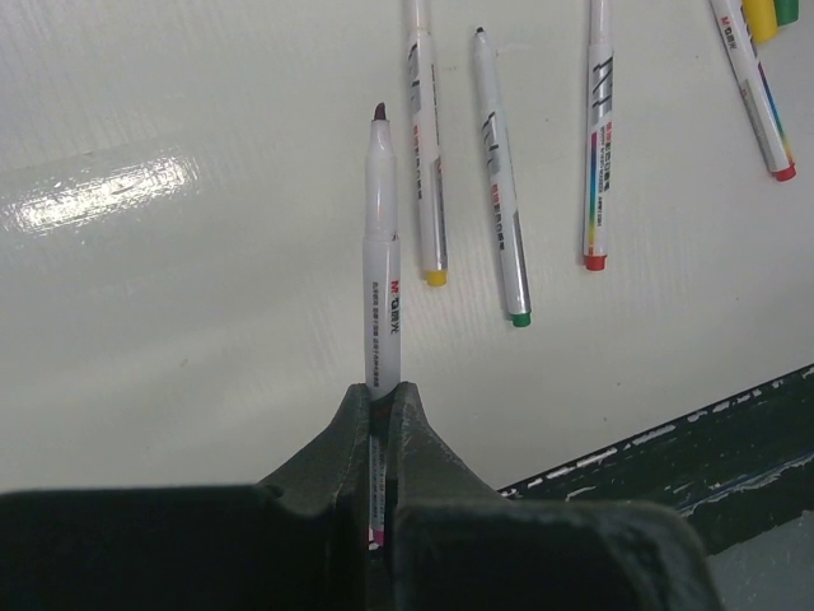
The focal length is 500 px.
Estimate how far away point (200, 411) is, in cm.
21.6
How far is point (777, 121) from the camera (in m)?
0.241
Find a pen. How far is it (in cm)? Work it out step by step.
Location: (492, 115)
Edges: (481, 28), (521, 326)
Size in pixels = √((521 − 481)² + (326 − 28)²) = 301 px
Actual size ≈ 12.9 cm
Distance from the camera = focal length × actual size ÷ size in pixels = 500 × 12.9 ÷ 301 = 21.4 cm
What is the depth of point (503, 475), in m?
0.270
